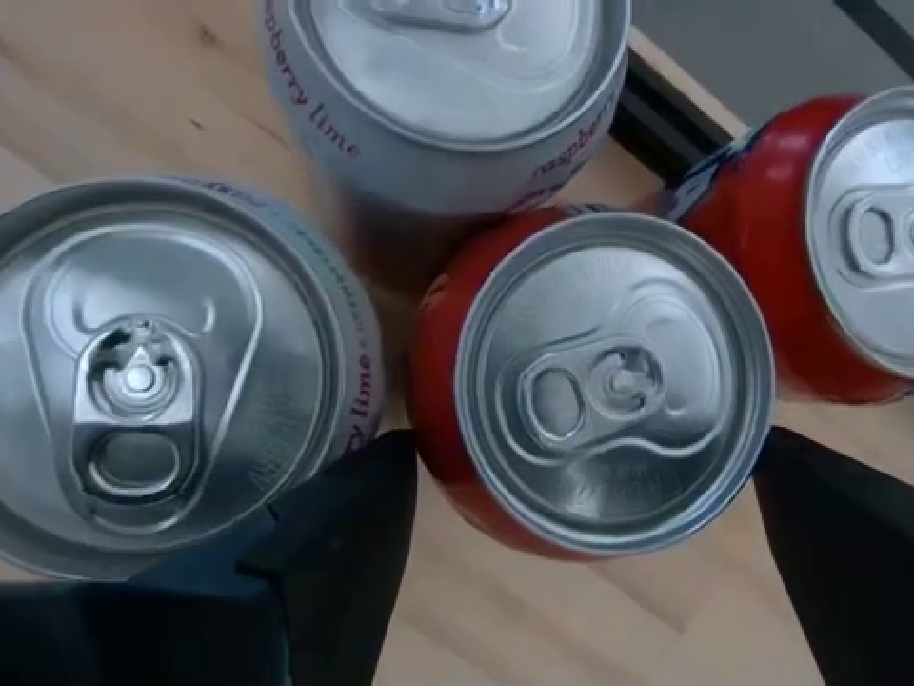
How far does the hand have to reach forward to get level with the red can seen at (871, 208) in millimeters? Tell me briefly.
16 millimetres or so.
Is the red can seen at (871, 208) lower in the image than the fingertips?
Nope.
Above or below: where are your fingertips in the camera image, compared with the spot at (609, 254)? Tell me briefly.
In the camera image, the fingertips are below the spot at (609, 254).
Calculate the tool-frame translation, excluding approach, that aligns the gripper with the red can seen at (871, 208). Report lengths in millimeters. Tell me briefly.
Move 54 millimetres to the right and 40 millimetres up.
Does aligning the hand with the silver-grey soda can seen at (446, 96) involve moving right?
Nope.
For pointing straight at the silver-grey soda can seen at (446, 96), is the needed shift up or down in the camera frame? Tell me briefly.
Up in the wrist-cam view.
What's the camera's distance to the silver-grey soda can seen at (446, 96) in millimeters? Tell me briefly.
The depth is 93 millimetres.
